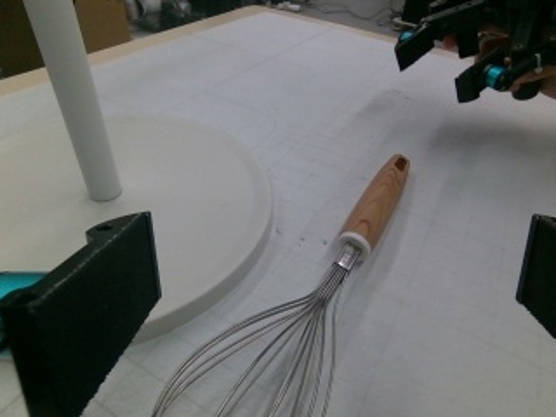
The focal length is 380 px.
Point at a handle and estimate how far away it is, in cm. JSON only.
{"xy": [364, 230], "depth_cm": 21.8}
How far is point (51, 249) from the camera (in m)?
0.19
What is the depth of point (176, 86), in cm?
38.9
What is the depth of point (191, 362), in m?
0.17
